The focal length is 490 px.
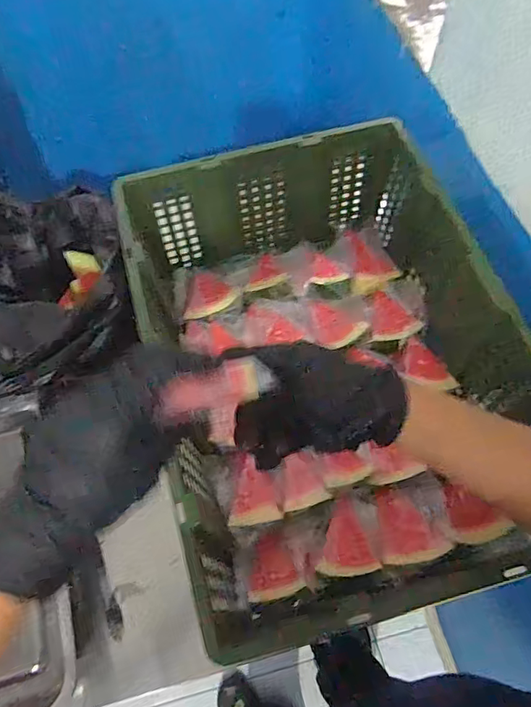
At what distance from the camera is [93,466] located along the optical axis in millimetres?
524

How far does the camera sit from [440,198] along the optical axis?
578 millimetres

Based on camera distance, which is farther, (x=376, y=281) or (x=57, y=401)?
(x=376, y=281)

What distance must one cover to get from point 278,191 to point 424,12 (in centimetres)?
41.9

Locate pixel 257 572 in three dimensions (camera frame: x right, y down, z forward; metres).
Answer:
(-0.008, 0.232, 0.497)

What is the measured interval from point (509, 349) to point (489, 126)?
0.31 meters

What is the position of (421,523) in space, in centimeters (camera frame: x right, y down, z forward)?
(16.8, 18.3, 51.2)

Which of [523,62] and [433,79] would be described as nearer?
[523,62]

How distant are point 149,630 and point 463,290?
20.20 inches

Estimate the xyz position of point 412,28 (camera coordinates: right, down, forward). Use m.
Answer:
(0.230, -0.505, 0.827)

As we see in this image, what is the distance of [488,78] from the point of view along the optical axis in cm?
63.2

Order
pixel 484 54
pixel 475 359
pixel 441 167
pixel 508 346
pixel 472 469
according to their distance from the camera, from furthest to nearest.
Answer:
pixel 441 167, pixel 484 54, pixel 475 359, pixel 508 346, pixel 472 469

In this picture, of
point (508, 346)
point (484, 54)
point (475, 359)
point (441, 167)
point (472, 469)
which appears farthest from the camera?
point (441, 167)

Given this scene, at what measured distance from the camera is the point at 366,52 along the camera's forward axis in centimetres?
86.7

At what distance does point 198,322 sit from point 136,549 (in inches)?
12.21

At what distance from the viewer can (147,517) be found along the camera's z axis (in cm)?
55.5

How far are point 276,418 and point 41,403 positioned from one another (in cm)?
29.2

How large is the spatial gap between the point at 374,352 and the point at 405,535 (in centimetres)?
22.1

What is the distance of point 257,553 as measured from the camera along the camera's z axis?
0.51 m

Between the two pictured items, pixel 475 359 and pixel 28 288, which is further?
pixel 28 288

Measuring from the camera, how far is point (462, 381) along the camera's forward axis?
1.972 feet

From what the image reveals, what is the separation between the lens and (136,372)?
0.55 m

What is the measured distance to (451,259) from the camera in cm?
57.4
